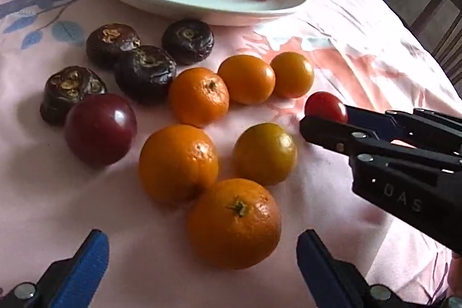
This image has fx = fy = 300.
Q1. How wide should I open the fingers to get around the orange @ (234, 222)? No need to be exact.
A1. 4 centimeters.

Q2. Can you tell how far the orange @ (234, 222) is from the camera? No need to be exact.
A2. 12 centimeters.

